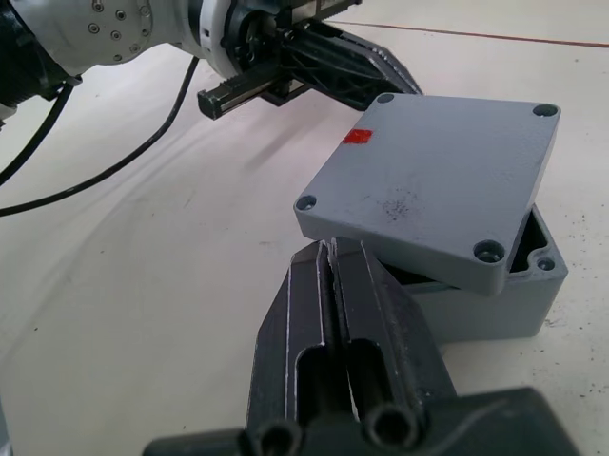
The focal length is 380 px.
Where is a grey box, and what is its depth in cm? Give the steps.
Location: (434, 185)
Endpoints: (345, 143), (531, 205)
Apparent span = √((531 - 345)² + (205 - 143)²) = 196 px
Physical span ≈ 6.2 cm
Depth = focal length · physical span / apparent span = 380 · 6.2 / 196 = 12.0 cm
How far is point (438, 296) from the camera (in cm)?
10.9
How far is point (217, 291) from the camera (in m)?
0.18
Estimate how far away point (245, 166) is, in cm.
23.6
